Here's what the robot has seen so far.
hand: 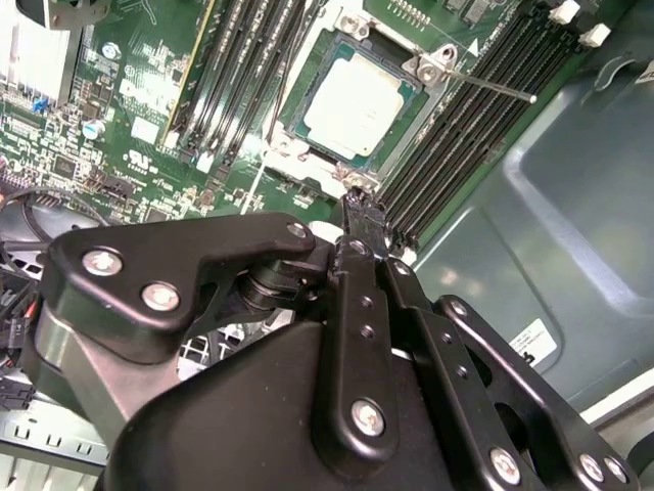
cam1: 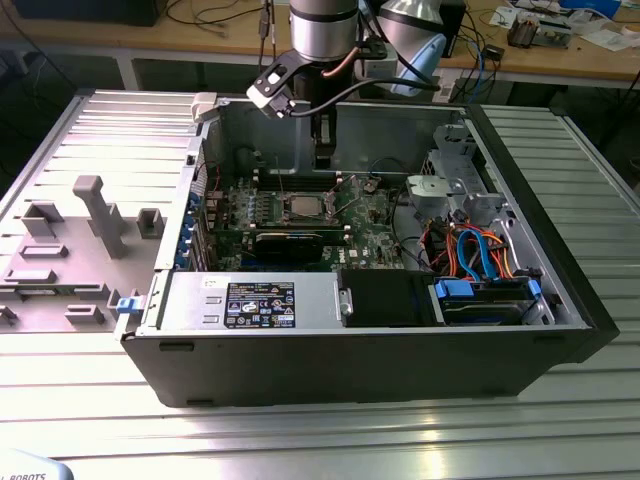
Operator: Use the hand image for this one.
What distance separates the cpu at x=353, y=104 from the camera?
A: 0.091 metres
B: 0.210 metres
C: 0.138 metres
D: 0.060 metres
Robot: B
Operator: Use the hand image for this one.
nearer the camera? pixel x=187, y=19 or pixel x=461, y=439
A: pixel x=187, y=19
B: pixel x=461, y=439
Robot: B
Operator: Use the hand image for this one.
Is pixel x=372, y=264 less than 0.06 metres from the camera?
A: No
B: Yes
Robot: A
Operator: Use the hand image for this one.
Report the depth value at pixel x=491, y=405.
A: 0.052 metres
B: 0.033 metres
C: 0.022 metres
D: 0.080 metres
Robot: D
